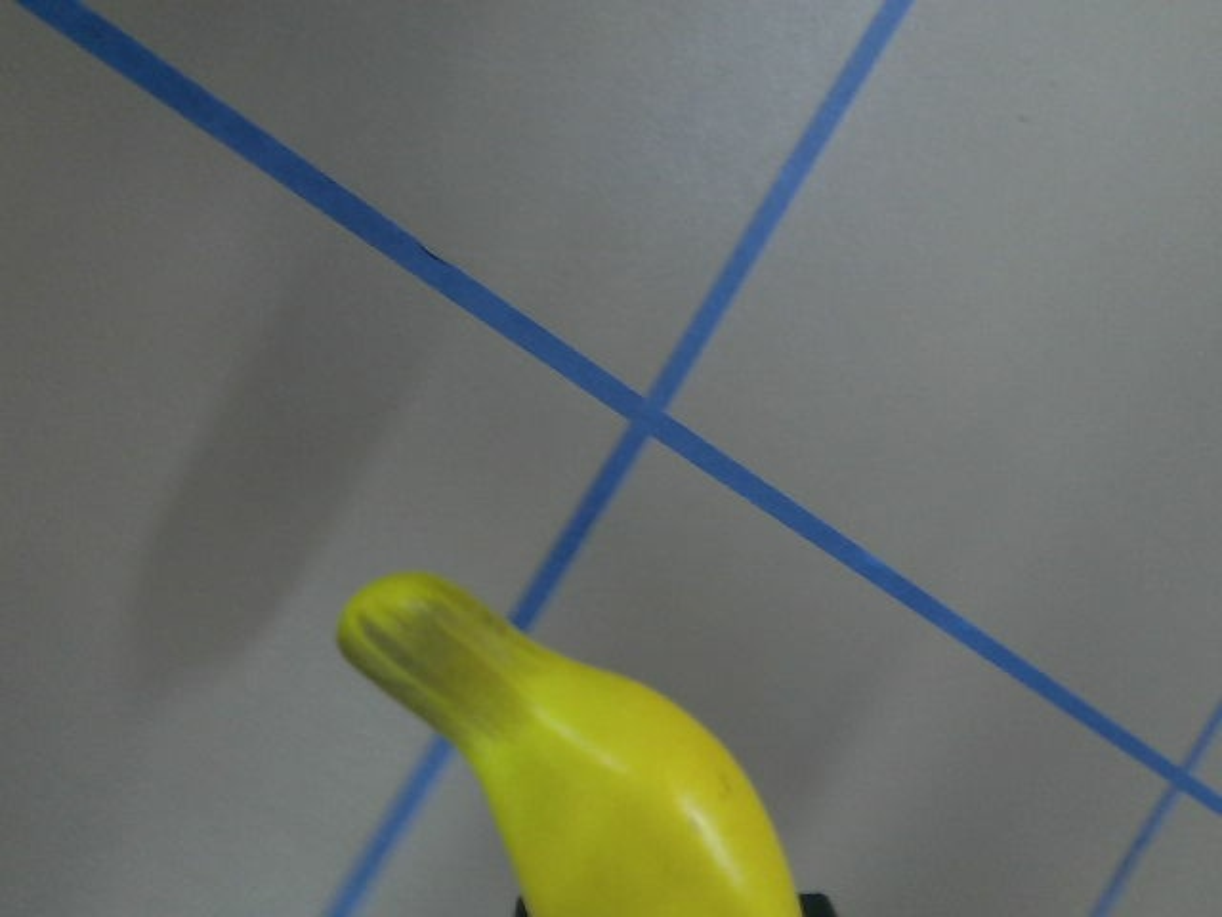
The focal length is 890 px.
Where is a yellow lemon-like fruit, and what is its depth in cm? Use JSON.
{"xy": [631, 816], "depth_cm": 11.8}
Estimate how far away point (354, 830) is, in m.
0.326
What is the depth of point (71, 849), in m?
0.293
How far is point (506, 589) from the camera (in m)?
0.326
